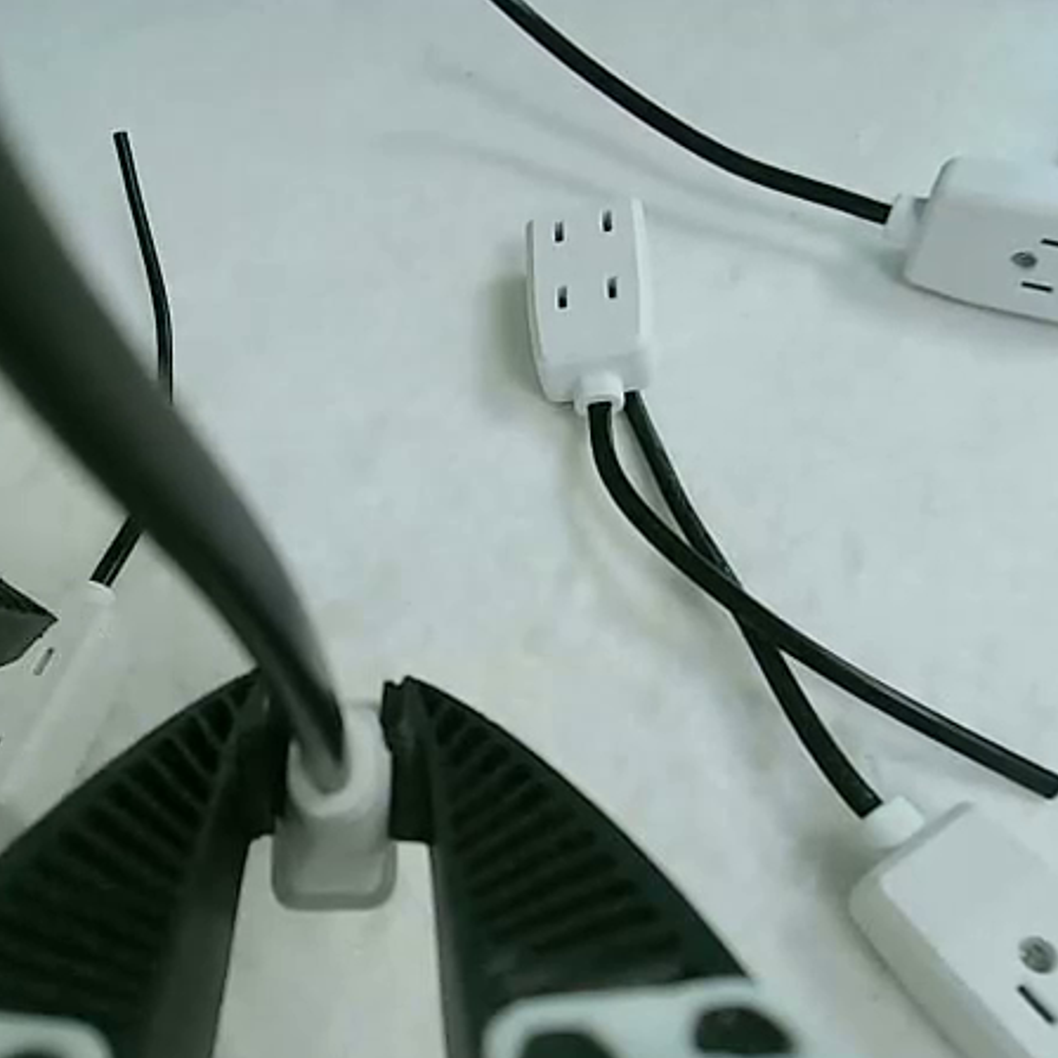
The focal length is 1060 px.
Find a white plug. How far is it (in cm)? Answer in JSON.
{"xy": [1007, 237], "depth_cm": 24.8}
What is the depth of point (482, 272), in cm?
29.0
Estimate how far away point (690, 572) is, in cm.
22.2
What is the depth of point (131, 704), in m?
0.23
